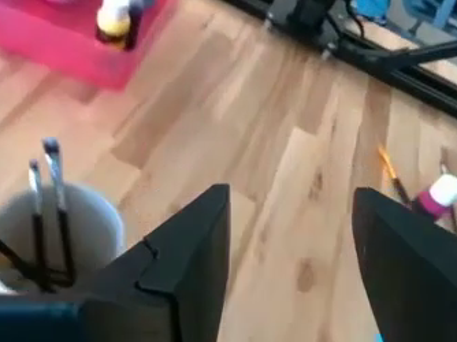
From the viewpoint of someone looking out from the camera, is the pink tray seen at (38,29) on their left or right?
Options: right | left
left
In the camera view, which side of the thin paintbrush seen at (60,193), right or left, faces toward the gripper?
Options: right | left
right
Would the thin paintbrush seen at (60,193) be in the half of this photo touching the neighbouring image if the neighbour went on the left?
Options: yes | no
yes
